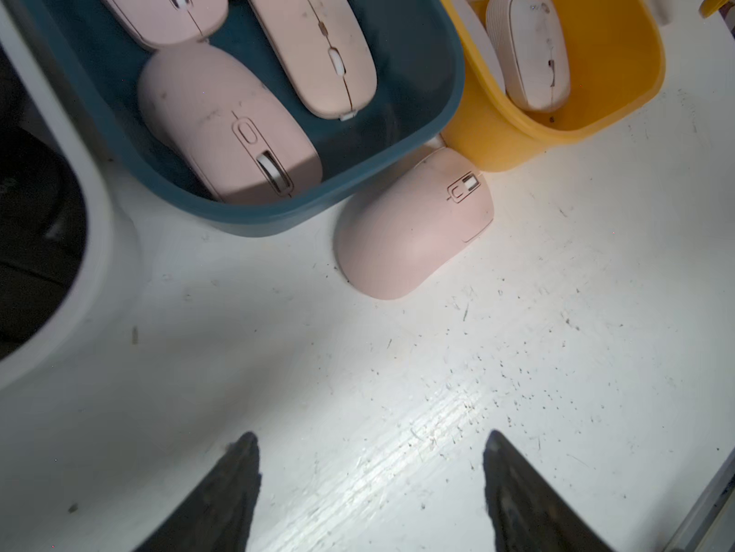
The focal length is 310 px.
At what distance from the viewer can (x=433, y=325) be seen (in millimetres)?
199

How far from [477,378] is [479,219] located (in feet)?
0.314

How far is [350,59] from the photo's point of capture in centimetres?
18.5

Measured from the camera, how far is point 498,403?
0.665ft

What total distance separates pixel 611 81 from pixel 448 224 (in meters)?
0.188

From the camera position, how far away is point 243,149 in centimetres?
14.7

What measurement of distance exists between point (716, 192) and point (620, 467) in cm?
28.2

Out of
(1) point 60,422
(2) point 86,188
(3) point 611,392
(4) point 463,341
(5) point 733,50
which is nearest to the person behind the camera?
(2) point 86,188

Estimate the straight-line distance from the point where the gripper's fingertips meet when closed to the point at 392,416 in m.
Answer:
0.092

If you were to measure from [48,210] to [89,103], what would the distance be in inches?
2.02

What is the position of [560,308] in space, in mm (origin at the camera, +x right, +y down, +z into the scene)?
(143, 23, 229)

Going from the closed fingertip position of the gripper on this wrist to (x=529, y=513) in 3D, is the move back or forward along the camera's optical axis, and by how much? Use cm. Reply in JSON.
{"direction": "back", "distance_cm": 2.6}

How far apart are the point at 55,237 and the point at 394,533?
8.29 inches

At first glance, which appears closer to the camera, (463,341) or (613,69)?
(463,341)

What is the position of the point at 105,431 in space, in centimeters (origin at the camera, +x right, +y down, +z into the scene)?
(-12.2, 6.8, 14.6)

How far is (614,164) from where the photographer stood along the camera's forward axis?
272mm

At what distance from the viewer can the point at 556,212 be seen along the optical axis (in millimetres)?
243

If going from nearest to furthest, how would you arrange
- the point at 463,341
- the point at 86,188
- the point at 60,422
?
1. the point at 86,188
2. the point at 60,422
3. the point at 463,341

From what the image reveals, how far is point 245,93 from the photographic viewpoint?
0.150 m

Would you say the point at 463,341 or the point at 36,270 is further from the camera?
the point at 463,341

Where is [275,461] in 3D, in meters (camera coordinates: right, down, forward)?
(-0.048, 0.090, 0.163)

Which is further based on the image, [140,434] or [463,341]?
[463,341]

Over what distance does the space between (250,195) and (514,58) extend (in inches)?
8.42

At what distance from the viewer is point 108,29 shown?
6.45 inches

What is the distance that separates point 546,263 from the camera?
0.233 m

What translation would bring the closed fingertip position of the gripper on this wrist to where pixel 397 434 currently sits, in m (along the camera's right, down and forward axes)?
(0.016, 0.038, 0.085)

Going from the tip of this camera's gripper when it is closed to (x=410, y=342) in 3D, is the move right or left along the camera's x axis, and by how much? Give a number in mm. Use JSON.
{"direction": "right", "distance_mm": 26}
